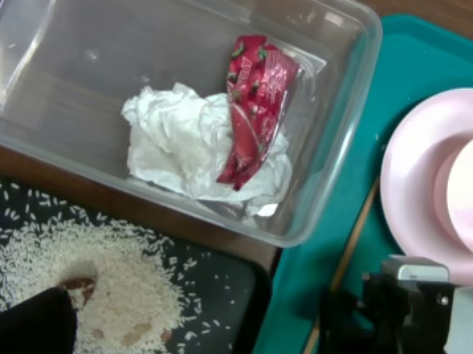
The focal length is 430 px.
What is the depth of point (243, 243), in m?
0.391
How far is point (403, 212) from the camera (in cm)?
40.3
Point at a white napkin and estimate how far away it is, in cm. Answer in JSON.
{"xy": [179, 150], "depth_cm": 33.9}
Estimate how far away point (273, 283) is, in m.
0.386
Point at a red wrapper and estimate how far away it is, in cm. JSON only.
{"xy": [261, 68], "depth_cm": 36.0}
